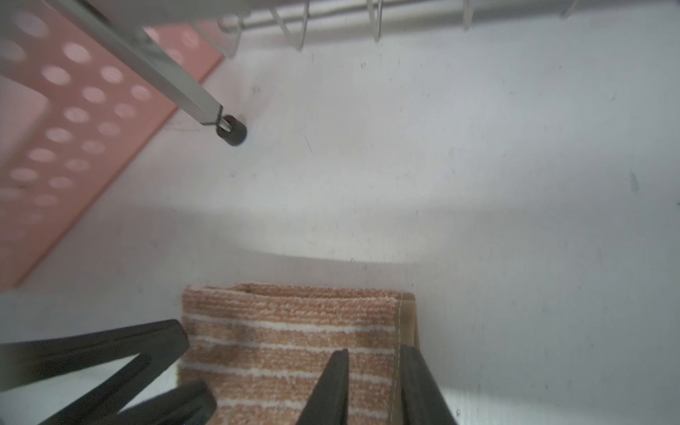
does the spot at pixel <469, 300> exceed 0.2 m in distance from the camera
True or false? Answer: False.
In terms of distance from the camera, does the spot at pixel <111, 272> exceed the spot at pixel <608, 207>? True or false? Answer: True.
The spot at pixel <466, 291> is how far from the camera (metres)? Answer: Approx. 0.124 m.
